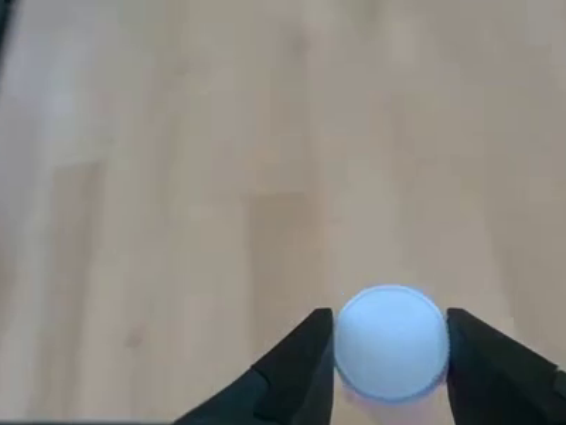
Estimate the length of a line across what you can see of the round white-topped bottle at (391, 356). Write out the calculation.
Real size ≈ 2.6 cm
Opposite edges: (391, 285), (391, 403)
Apparent size = 403 − 285 = 118 px
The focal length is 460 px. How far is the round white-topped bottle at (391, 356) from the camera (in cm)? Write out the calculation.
Depth = focal length × real size ÷ apparent size = 460 × 2.6 ÷ 118 = 10.1 cm
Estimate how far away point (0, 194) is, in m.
0.301
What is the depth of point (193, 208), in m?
0.288
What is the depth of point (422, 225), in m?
0.274
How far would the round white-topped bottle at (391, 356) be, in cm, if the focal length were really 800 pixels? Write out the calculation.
Depth = focal length × real size ÷ apparent size = 800 × 2.6 ÷ 118 = 17.6 cm
